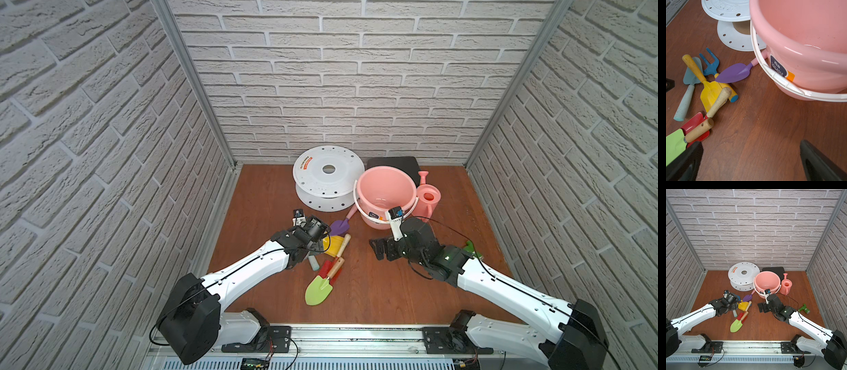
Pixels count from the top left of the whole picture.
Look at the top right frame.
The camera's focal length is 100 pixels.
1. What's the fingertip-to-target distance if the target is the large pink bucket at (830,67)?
94 millimetres
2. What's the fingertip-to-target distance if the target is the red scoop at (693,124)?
237 millimetres
